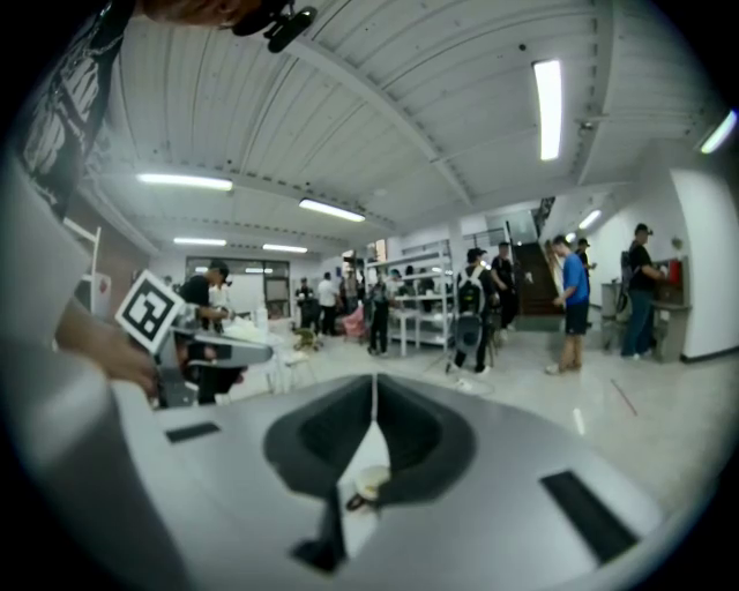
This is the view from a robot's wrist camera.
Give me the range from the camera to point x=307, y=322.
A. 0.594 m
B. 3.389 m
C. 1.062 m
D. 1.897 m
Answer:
B. 3.389 m
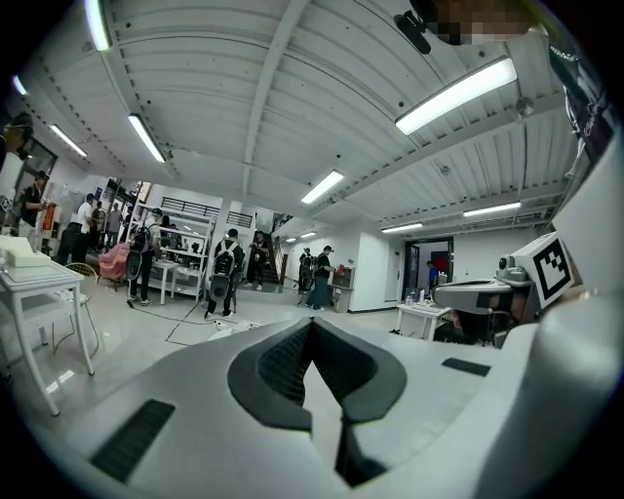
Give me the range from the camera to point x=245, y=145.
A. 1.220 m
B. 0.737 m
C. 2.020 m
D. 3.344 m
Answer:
C. 2.020 m
